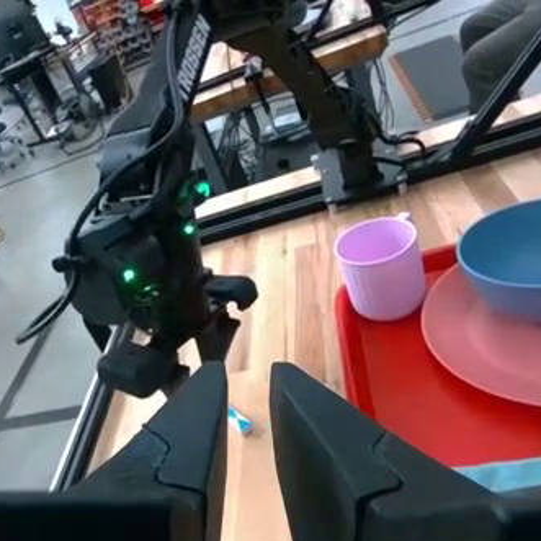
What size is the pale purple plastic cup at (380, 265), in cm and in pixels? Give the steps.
True span ~ 11.4 cm
Edges: (371, 219), (391, 318)
Span in pixels = sqrt((391 - 371)**2 + (318 - 219)**2) = 101 px
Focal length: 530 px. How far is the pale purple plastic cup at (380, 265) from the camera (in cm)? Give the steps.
Depth = focal length * true span / span in pixels = 530 * 11.4 / 101 = 59.8 cm
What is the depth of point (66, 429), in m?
2.083
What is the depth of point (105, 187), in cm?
44.5
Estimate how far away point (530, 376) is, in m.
0.464
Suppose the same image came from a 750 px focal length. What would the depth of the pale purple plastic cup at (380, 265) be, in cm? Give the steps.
Depth = focal length * true span / span in pixels = 750 * 11.4 / 101 = 84.7 cm
